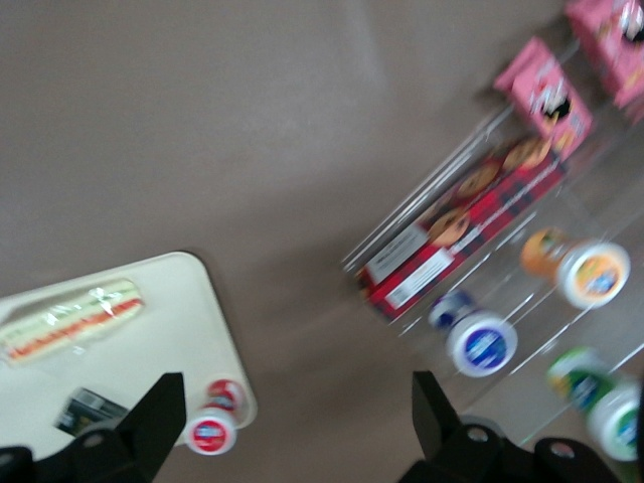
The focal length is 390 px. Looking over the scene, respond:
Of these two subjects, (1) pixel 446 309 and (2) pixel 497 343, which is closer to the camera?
(2) pixel 497 343

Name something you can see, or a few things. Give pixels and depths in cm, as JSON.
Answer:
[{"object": "sandwich", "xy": [69, 320], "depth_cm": 44.3}, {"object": "tray", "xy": [161, 343], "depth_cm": 51.9}]

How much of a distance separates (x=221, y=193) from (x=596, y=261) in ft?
1.307

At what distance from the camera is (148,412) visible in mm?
111

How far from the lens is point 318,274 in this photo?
50.6 cm

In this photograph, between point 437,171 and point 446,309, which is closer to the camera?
point 446,309

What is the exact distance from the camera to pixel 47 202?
0.471 m

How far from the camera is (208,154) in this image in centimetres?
46.7

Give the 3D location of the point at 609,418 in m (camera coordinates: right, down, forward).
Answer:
(0.223, 0.139, 0.303)

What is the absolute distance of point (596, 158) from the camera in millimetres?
482

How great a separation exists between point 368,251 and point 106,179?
0.336 m

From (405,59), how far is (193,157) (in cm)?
27.5

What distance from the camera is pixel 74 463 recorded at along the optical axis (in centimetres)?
8.7

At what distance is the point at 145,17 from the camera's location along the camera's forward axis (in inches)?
16.92

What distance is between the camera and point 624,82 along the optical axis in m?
0.404

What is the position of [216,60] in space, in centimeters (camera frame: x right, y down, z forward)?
(-12.6, -20.9, 44.3)

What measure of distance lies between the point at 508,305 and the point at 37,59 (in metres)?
0.653
